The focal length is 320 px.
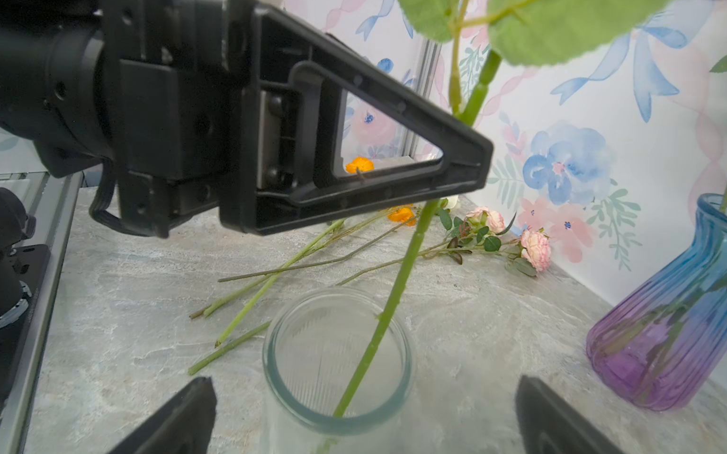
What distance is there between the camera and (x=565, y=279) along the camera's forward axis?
21.65 inches

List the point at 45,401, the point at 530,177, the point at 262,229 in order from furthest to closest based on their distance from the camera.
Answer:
1. the point at 530,177
2. the point at 45,401
3. the point at 262,229

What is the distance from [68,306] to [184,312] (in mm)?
122

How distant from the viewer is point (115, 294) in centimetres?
38.3

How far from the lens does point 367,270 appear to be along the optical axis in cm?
48.4

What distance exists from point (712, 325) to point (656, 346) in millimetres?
56

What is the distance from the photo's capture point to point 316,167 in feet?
0.445

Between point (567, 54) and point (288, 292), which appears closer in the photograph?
point (567, 54)

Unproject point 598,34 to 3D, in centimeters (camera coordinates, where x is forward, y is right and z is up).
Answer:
(7.7, 5.9, 4.5)

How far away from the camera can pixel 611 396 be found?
383 millimetres

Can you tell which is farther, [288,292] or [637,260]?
[637,260]

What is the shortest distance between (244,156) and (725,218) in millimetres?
407

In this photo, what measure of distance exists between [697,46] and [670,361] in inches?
15.02

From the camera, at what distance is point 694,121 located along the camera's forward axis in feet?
1.390

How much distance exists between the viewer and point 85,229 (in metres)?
0.458

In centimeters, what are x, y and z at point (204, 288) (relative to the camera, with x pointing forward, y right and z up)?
(41.2, -20.3, -7.2)

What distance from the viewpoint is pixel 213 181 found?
0.107m
